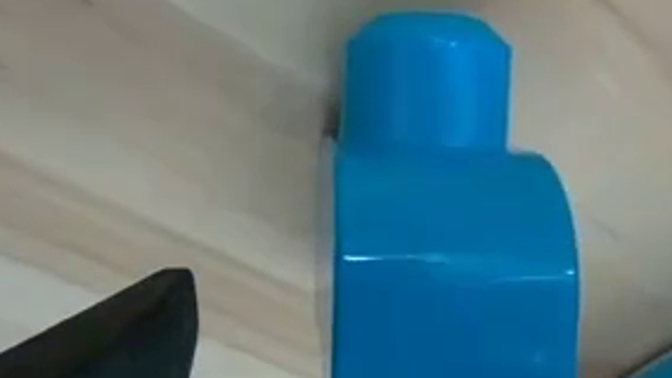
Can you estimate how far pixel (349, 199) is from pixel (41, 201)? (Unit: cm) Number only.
7.9
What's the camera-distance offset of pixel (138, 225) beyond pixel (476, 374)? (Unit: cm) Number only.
5.7
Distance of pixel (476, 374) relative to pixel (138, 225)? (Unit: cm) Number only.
8.4
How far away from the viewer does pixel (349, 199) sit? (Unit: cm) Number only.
10.6
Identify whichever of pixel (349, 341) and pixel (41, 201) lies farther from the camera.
pixel (41, 201)
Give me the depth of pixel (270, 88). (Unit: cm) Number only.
14.1
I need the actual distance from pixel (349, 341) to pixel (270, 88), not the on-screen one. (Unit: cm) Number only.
5.6
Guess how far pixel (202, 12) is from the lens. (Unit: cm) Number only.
13.2
